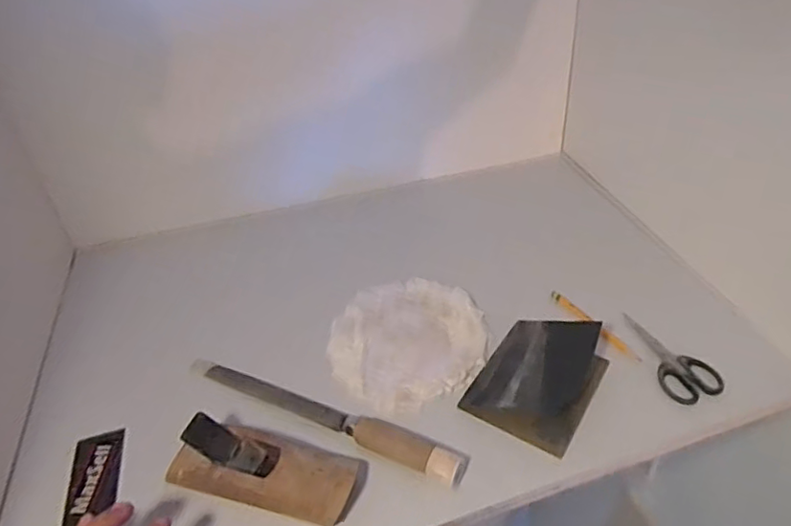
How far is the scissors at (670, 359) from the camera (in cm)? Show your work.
Opposite edges: (625, 322), (724, 383)
Actual size across the line of sight: about 12.8 cm
Apparent size = sqrt((724 - 625)^2 + (383 - 322)^2) = 116 px
Focal length: about 580 px
Depth = focal length * actual size / apparent size = 580 * 12.8 / 116 = 64.0 cm
